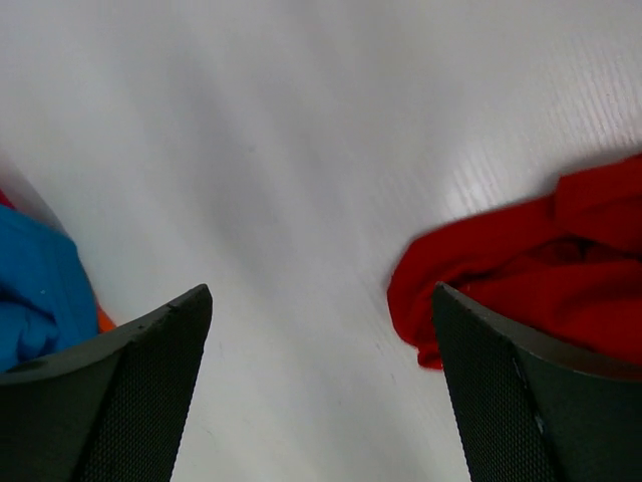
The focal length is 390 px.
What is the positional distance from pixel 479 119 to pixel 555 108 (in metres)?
0.036

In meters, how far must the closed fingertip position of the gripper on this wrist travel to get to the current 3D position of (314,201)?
0.100

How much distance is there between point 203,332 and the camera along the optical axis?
0.452 feet

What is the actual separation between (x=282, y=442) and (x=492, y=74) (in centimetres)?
29.6

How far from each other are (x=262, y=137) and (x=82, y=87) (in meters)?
0.119

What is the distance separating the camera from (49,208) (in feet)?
0.908

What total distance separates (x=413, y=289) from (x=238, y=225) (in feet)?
0.388

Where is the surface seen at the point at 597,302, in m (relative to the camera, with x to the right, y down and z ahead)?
(0.144, 0.031, 0.205)

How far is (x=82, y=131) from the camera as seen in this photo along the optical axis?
0.825 feet

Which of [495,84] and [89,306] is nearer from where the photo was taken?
[495,84]

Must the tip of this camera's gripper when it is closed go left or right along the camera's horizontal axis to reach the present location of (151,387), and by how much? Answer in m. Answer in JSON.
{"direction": "left", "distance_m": 0.042}

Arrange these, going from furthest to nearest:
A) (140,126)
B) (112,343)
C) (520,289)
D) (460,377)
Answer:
(140,126), (520,289), (460,377), (112,343)

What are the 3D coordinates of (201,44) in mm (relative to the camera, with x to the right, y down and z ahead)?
(-70, -113, 220)

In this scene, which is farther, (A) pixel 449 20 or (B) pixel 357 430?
(B) pixel 357 430

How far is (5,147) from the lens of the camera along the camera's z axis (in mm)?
266

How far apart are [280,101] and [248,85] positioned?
2.1cm

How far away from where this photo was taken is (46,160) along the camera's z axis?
0.264m

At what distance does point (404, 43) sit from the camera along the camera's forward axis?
201mm

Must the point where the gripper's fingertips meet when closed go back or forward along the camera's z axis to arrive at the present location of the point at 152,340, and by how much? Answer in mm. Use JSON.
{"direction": "back", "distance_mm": 51}

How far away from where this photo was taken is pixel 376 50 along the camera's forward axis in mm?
204

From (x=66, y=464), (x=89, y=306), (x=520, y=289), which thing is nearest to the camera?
(x=66, y=464)

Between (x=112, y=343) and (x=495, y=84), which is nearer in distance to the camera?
(x=112, y=343)

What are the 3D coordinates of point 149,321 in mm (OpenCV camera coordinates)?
(-47, 21, 105)

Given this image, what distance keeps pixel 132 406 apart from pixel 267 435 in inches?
10.00

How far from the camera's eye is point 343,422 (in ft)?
0.964

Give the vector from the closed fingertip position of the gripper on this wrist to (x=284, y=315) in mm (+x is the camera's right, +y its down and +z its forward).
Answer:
(-26, 32, 122)

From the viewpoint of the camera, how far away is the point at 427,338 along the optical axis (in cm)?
24.9
